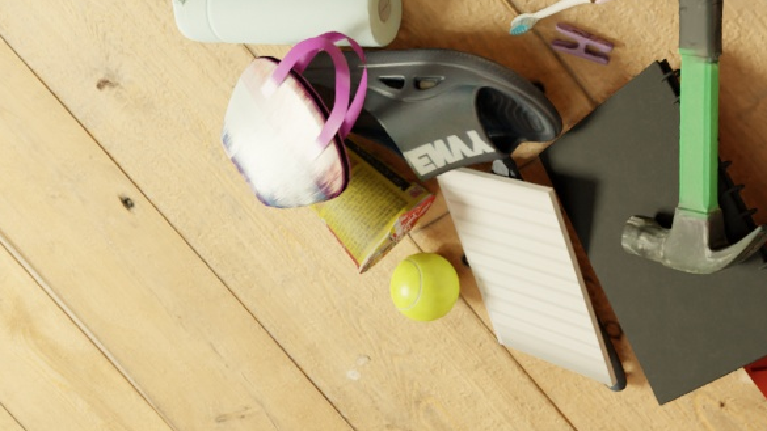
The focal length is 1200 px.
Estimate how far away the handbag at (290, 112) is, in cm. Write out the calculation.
Endpoints: (299, 42), (298, 208)
True size: about 13.8 cm
Size in the image = sqrt((299 - 298)^2 + (208 - 42)^2) = 166 px
Depth = focal length * true size / size in the image = 1200 * 13.8 / 166 = 99.8 cm
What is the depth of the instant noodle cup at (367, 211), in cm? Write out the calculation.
Endpoints: (345, 141), (420, 220)
True size: about 10.0 cm
Size in the image = sqrt((420 - 345)^2 + (220 - 141)^2) = 109 px
Depth = focal length * true size / size in the image = 1200 * 10.0 / 109 = 110.1 cm
